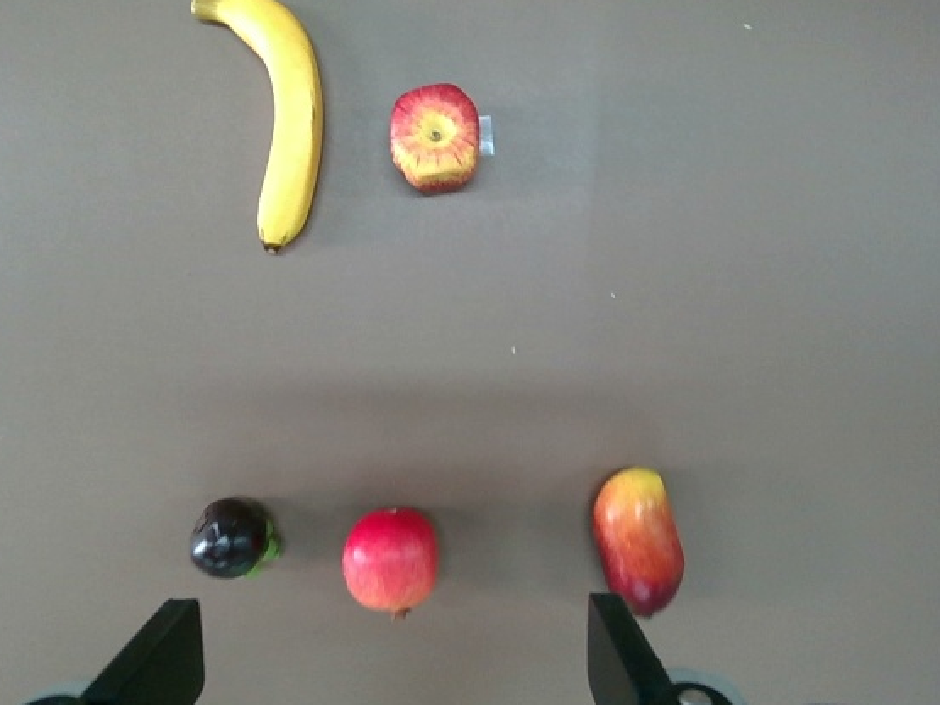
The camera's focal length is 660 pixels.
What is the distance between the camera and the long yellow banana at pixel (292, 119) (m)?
0.470 m
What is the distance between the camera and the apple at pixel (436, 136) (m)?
0.448 m
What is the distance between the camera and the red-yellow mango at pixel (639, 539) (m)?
0.503 m
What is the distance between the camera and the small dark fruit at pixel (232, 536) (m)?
0.509 m
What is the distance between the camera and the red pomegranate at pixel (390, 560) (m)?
0.497 m
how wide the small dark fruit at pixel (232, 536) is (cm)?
7.0 cm
